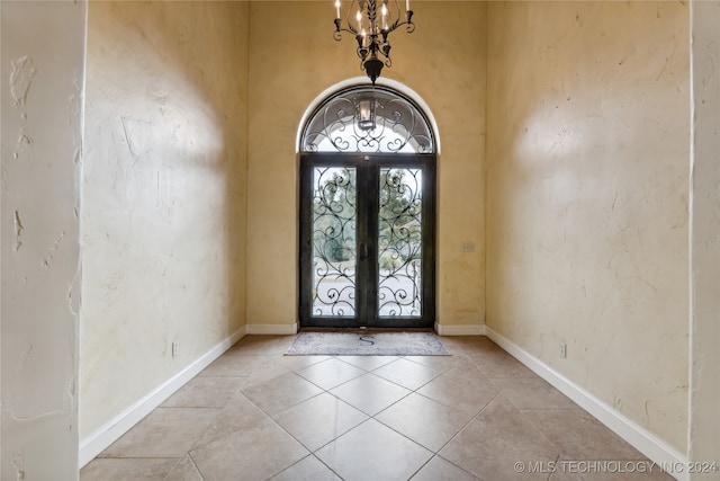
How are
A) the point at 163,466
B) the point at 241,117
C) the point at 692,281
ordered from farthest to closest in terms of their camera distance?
the point at 241,117
the point at 163,466
the point at 692,281

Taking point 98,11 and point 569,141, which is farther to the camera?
point 569,141

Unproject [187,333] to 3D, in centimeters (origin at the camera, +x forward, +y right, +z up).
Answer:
(245, -143, -77)

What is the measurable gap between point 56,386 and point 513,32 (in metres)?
4.09

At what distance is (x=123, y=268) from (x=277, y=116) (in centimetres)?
256

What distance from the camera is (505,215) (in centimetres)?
320

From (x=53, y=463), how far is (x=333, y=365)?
7.99ft

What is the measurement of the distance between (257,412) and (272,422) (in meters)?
0.18

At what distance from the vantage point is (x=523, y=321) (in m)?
2.86

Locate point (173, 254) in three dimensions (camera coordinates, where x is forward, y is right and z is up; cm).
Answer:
(228, -143, -10)

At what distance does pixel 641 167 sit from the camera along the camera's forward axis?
1.69 m

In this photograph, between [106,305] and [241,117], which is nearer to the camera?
[106,305]

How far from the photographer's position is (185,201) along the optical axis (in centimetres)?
240

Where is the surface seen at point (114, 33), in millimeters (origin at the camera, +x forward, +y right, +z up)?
(1743, -1448, 1219)

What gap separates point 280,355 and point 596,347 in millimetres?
2647

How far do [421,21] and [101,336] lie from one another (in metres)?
4.39

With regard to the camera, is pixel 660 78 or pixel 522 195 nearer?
pixel 660 78

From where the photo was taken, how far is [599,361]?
6.50ft

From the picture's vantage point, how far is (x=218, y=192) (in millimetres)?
2979

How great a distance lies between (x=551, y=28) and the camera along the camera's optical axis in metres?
2.47

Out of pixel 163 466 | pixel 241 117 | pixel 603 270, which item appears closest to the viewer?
pixel 163 466

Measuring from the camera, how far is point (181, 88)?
7.74ft

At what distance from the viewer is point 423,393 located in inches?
90.0
